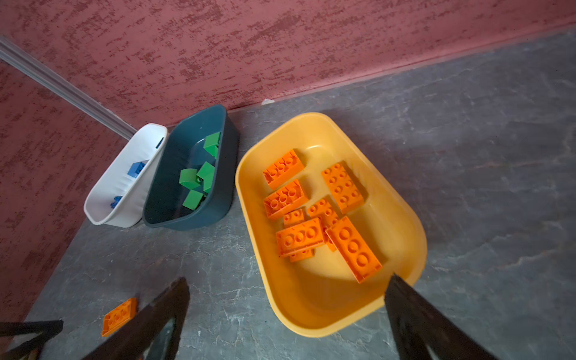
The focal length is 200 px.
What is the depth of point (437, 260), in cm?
21.6
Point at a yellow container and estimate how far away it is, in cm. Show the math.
Location: (319, 299)
Edges: (258, 142), (377, 309)
Size in the image = sqrt((377 - 258)^2 + (309 - 142)^2) = 205 px
Actual size: about 24.6 cm
Depth = focal length * actual size / size in the image = 200 * 24.6 / 205 = 24.0 cm
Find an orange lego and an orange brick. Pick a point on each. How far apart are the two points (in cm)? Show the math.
Orange lego: at (364, 265), depth: about 22.6 cm
Orange brick: at (289, 165), depth: about 33.0 cm
Gap across the image: about 13.6 cm
Depth gap = 33.0 - 22.6 = 10.4 cm
Distance = sqrt(gap across the image^2 + depth gap^2) = sqrt(13.6^2 + 10.4^2) = 17.1 cm
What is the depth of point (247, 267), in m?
0.305
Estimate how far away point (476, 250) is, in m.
0.207
